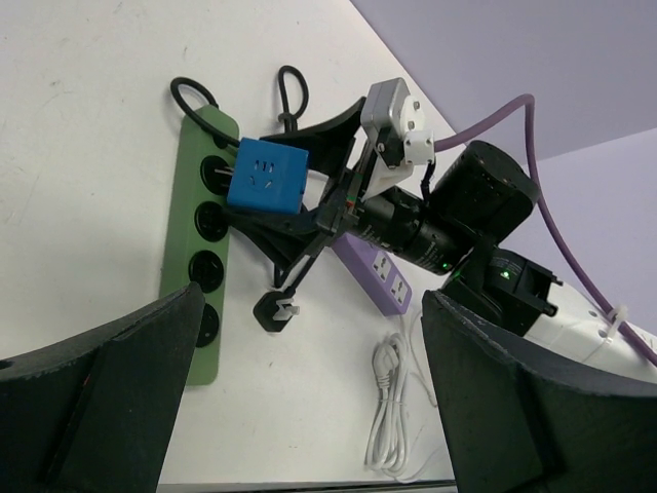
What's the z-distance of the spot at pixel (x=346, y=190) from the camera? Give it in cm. It's roughly 30.2 cm from the lens.
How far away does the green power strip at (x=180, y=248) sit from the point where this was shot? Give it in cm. Somewhere near 33.5 cm.
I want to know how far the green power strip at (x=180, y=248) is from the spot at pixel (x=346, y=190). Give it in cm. approx 14.8 cm
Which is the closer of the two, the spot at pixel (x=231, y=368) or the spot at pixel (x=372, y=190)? Going with the spot at pixel (x=372, y=190).
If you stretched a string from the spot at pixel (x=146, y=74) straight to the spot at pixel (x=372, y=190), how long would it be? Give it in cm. It comes to 23.8 cm.
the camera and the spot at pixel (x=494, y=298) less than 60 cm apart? Yes.
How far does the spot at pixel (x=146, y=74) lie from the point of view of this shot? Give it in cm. The depth is 36.3 cm.
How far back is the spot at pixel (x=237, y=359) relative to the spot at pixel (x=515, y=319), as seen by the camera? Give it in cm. Depth difference is 6.2 cm.
